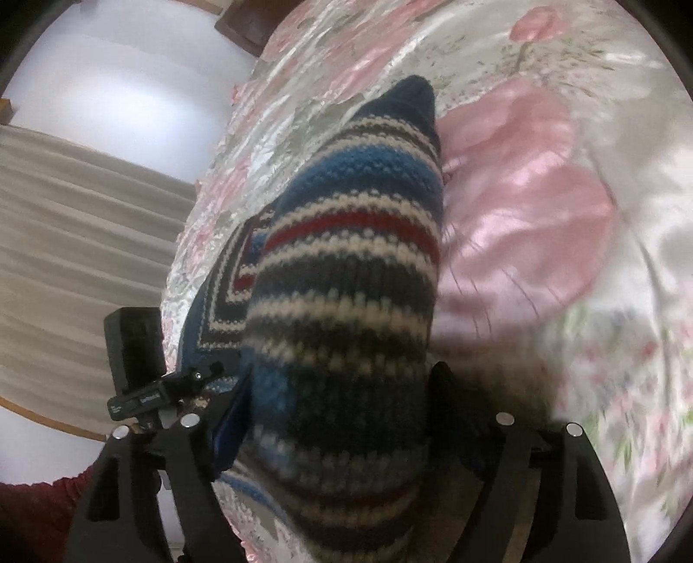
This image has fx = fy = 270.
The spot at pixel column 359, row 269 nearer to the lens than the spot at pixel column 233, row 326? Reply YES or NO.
YES
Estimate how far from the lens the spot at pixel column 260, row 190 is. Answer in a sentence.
In this image, the depth of the spot at pixel column 260, row 190 is roughly 43.1 centimetres.
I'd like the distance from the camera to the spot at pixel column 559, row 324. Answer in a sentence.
From the lens, the spot at pixel column 559, row 324 is about 7.2 centimetres away.
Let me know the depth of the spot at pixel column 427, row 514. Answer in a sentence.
From where the picture was taken, the spot at pixel column 427, row 514 is about 8.2 centimetres away.
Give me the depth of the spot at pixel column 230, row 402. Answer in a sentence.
The camera is separated from the spot at pixel column 230, row 402 by 8.0 centimetres.
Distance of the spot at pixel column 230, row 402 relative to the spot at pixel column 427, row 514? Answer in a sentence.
In the real scene, the spot at pixel column 427, row 514 and the spot at pixel column 230, row 402 are separated by 9.6 centimetres, point to point.
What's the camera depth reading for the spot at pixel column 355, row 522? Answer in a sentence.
The distance between the camera and the spot at pixel column 355, row 522 comes out to 6.4 centimetres.
